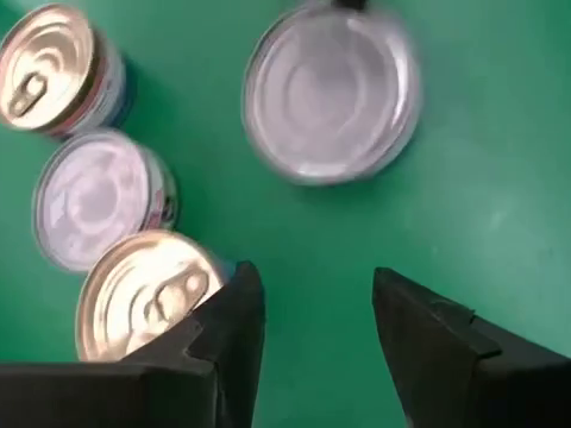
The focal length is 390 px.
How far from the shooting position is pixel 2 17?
0.34m

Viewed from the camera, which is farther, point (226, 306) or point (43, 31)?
point (43, 31)

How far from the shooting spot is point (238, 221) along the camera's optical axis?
8.91 inches

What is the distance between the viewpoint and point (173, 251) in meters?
0.19

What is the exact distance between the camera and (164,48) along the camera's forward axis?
10.64 inches

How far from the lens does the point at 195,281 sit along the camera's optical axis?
0.603 ft

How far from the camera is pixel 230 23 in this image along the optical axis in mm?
256

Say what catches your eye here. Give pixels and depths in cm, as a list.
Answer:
- silver tin [332, 92]: 19.3 cm

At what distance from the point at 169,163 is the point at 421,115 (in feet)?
0.51

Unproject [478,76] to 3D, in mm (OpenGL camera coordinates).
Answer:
(100, 71, -198)

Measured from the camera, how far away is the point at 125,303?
19.2cm

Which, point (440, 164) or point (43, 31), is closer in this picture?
point (440, 164)

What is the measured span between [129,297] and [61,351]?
3.98 inches

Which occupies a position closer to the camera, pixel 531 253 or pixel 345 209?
pixel 531 253

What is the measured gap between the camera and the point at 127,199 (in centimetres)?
21.8

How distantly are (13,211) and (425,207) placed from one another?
29.1 cm

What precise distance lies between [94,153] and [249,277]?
0.18 metres

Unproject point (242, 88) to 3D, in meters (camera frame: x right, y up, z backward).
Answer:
(-0.027, 0.079, -0.243)
